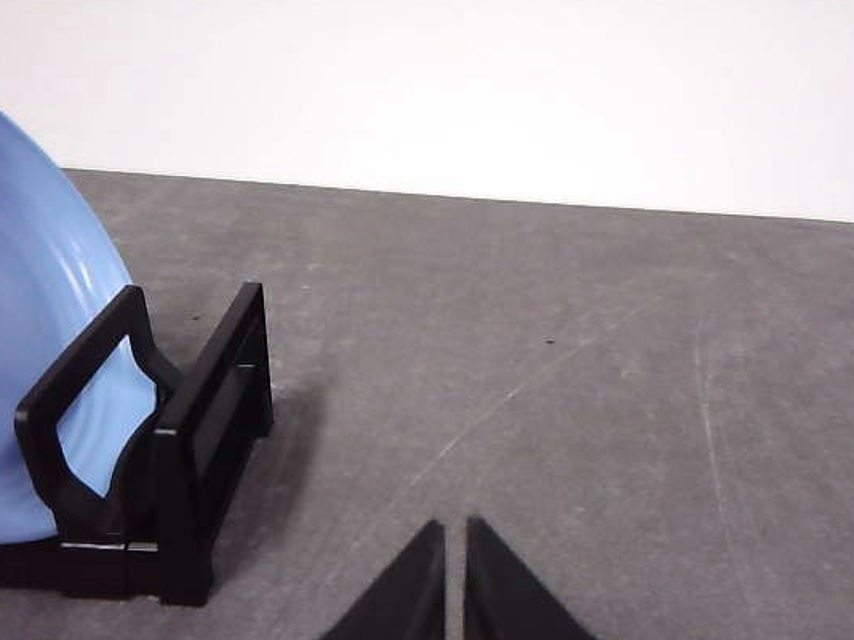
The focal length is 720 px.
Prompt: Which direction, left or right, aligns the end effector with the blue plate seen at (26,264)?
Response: Left.

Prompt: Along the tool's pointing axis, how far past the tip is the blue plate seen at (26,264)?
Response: 21.6 cm.

